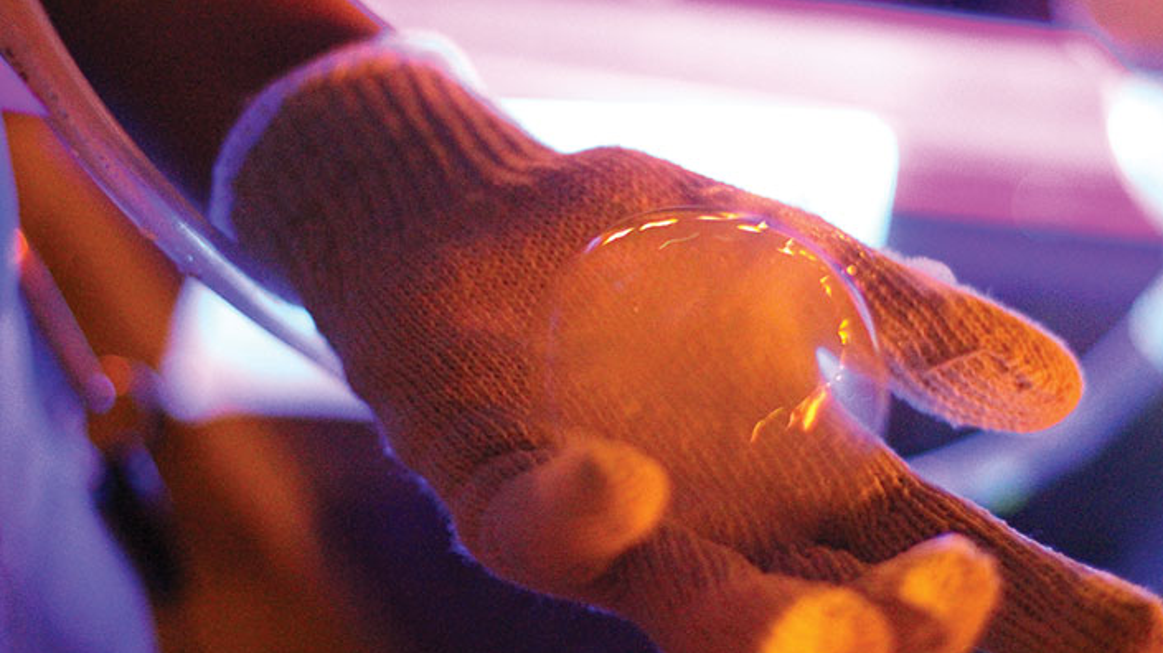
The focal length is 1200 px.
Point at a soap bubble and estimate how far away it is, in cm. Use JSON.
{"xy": [711, 345], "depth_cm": 24.3}
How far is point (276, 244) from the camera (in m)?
0.283
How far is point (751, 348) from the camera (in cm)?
24.5
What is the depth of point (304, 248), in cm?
27.5
